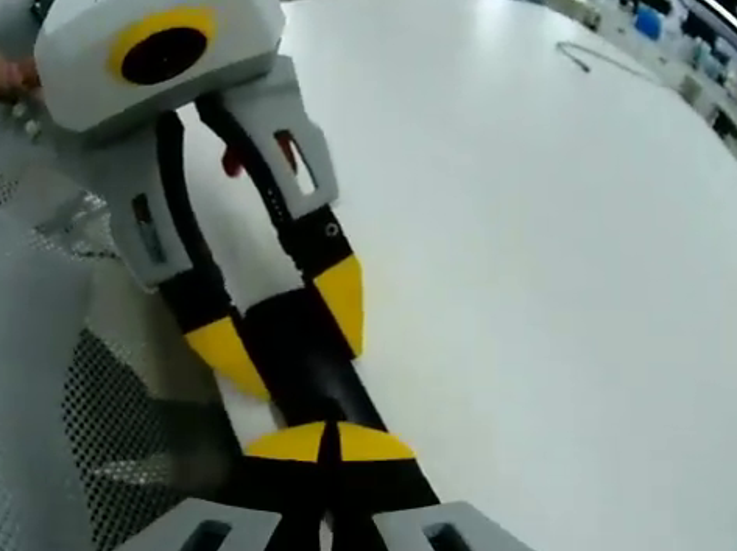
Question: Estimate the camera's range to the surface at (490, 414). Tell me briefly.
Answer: 14.3 cm, roughly.

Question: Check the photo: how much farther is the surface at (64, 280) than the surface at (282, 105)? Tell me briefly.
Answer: It's 2.7 cm farther away.

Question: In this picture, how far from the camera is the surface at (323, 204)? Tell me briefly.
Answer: 11.9 cm.

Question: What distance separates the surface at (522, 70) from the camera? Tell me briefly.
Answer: I'd say 33.6 cm.

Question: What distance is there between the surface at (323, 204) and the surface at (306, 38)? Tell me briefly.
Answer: Around 38.3 cm.

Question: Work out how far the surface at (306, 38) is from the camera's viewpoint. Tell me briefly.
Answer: It's about 35.5 cm away.

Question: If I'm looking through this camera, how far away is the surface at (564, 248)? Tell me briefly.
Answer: The depth is 19.4 cm.

